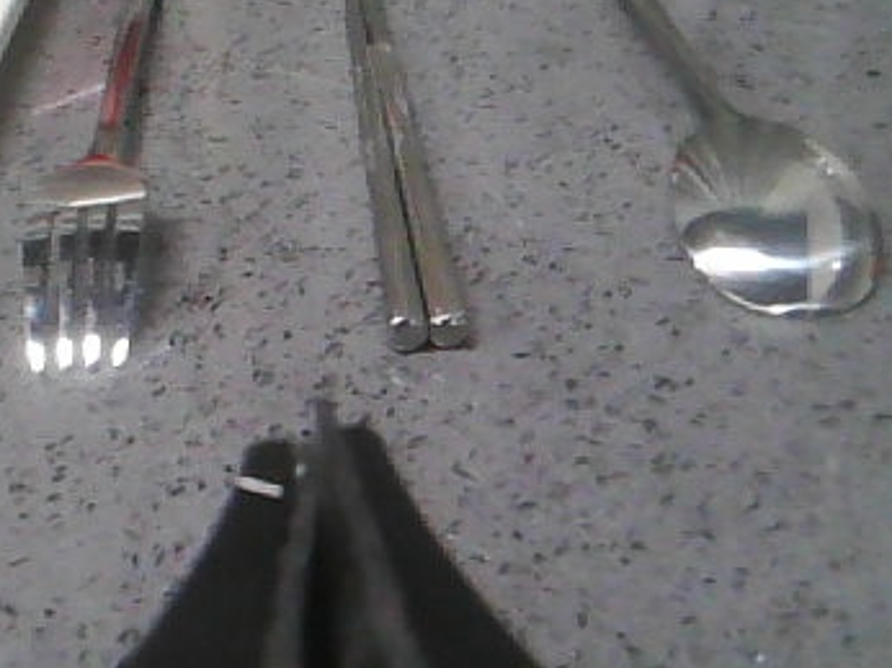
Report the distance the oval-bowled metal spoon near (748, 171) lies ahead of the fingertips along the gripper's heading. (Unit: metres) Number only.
0.145
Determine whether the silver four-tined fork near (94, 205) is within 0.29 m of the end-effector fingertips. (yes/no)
yes
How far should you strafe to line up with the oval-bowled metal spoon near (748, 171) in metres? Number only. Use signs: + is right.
+0.087
